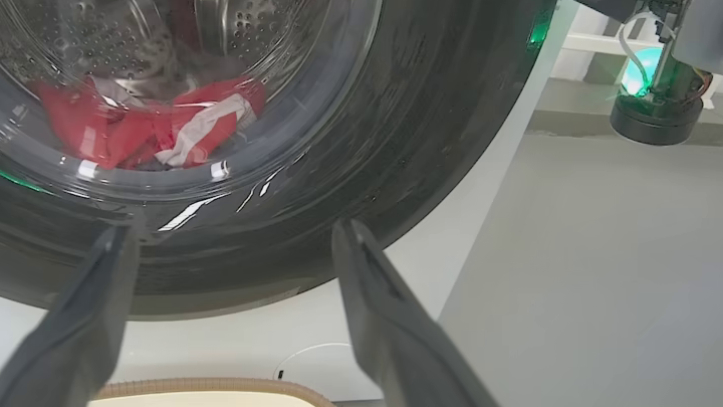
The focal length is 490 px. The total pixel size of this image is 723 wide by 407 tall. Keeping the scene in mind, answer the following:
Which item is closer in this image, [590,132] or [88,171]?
[88,171]

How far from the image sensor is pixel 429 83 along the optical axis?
0.32 m

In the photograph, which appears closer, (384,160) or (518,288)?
(384,160)

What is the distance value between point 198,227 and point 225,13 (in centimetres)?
16.2

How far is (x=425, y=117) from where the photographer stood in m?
0.33

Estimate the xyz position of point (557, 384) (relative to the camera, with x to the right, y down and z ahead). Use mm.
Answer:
(251, 237, 714)

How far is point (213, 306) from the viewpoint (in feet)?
1.20

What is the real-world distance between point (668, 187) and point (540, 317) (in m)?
0.70

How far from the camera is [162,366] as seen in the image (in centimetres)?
44.8

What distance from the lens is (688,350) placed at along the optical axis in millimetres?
844

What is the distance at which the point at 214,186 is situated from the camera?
36.3 centimetres

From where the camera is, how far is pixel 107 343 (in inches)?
2.99

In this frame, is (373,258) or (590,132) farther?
(590,132)

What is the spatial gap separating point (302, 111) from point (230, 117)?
2.45 inches

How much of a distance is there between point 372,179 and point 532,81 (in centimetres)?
13.8

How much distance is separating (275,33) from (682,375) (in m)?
0.76

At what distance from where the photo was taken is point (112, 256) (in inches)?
3.21

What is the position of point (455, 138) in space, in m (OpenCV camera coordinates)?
(0.059, -0.042, 0.336)

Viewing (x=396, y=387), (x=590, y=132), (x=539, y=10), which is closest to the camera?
(x=396, y=387)

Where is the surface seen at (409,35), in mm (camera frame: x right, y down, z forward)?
(28, -102, 307)

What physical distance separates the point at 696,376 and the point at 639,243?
1.052 ft

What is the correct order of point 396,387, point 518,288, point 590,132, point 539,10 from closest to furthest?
point 396,387 → point 539,10 → point 518,288 → point 590,132

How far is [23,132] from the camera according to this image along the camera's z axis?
0.30m
